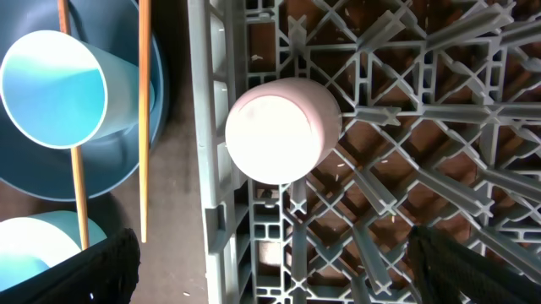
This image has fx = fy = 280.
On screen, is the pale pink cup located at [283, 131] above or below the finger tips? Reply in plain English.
In the frame, the pale pink cup located at [283, 131] is above the finger tips.

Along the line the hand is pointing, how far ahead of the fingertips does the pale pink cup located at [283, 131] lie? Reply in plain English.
For the fingertips to be even with the pale pink cup located at [283, 131], the arm must advance 2.5 inches.

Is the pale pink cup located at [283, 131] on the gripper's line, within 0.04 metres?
yep

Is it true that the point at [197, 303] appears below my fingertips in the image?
Yep.

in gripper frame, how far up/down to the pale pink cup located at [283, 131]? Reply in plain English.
For the arm to point straight at the pale pink cup located at [283, 131], its up/down shift in the gripper frame is 0.8 inches up.

